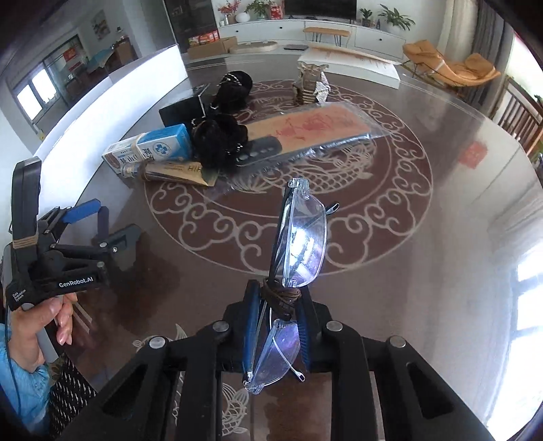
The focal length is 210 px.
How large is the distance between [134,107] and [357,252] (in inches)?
17.40

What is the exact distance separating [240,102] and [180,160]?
118 millimetres

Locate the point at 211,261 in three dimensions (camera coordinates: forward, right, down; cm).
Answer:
(16.6, -5.2, 2.4)

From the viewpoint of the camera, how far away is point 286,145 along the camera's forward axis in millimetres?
199

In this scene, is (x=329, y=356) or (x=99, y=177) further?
(x=99, y=177)

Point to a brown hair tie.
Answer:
(279, 297)

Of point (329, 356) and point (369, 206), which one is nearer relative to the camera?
point (329, 356)

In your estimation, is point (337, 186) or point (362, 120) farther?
point (362, 120)

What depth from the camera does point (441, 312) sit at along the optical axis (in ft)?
0.415

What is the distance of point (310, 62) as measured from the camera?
307 mm

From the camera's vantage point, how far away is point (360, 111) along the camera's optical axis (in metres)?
0.227

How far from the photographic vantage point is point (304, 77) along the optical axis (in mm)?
229

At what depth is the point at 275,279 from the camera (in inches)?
4.23

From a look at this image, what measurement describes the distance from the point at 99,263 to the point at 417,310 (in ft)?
0.821

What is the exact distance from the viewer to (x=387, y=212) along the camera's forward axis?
6.74 inches

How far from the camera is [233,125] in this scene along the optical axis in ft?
0.609

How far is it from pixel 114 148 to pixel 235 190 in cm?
18.5

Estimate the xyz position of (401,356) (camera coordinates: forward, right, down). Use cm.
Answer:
(5.5, 4.6, 4.5)
